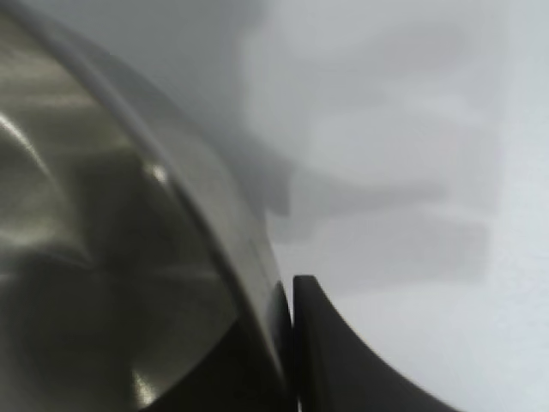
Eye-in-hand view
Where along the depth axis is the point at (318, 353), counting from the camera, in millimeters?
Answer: 81 millimeters
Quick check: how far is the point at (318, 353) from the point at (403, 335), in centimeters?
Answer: 7.9 centimeters
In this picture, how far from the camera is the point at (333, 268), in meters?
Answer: 0.150 meters
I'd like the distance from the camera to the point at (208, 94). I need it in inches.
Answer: 5.8 inches
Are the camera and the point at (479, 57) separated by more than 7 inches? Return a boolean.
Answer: False
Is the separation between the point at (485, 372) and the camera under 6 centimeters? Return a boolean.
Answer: False
